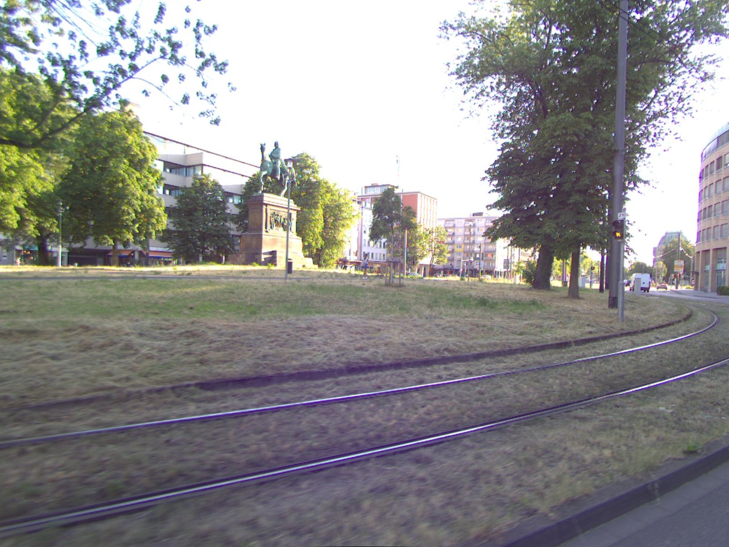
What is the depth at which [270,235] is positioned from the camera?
37803 millimetres

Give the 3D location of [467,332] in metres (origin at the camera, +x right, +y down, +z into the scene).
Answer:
(2.05, 1.11, 8.88)

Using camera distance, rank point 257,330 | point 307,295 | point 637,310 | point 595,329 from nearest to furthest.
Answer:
point 257,330
point 595,329
point 307,295
point 637,310

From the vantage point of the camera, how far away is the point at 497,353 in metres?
7.98

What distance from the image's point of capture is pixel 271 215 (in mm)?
38543

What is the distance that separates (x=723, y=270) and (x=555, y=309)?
73.1 m

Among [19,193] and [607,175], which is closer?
[607,175]

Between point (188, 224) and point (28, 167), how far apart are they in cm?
2374

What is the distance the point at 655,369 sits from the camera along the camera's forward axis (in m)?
6.92

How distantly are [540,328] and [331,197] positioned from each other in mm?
63488

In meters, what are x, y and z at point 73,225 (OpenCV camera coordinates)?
(-28.25, -4.49, 43.75)

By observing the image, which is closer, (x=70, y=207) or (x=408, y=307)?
(x=408, y=307)

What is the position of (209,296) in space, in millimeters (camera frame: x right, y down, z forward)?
(-4136, 586, 11970)

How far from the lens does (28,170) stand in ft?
110

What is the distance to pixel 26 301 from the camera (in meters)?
9.34

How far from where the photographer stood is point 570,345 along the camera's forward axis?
29.9 ft

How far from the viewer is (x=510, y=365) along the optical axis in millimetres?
7225

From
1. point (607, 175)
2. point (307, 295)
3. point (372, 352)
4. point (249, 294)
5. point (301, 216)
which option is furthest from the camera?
point (301, 216)

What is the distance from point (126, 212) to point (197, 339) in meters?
40.6

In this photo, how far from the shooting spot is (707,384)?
600 cm

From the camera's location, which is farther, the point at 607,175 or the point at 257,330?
the point at 607,175

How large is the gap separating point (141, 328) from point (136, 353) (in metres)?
1.14

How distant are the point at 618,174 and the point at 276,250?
26.7 m
